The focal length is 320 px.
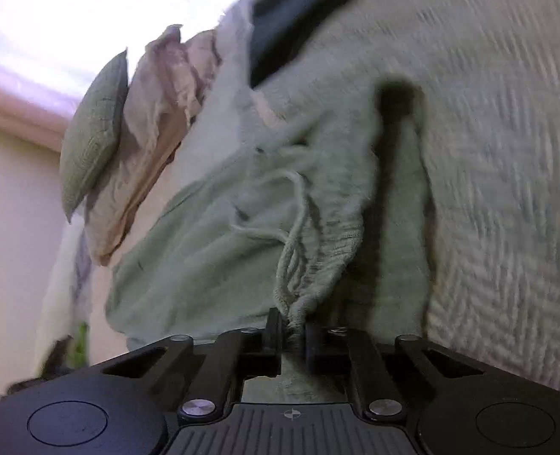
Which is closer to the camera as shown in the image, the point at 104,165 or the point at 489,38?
the point at 489,38

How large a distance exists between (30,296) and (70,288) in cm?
32.4

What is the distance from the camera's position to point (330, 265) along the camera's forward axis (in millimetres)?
122

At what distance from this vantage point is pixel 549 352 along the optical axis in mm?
61

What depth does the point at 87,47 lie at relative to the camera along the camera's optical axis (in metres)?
1.39

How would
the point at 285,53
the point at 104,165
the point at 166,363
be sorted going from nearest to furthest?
1. the point at 166,363
2. the point at 285,53
3. the point at 104,165

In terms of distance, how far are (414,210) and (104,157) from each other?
2.670ft

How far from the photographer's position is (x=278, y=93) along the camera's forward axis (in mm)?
287

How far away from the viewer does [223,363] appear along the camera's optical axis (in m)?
0.07

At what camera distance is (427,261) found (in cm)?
10.8

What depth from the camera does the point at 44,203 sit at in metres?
1.74

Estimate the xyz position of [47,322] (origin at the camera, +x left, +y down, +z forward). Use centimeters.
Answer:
(122.2, 46.9, 126.8)

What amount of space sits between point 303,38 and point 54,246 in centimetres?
200.2

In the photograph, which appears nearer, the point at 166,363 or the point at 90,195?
the point at 166,363

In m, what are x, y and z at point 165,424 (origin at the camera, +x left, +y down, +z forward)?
(0.023, 0.037, 0.050)

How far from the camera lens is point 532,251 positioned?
7.7 cm

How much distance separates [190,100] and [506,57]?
591 mm
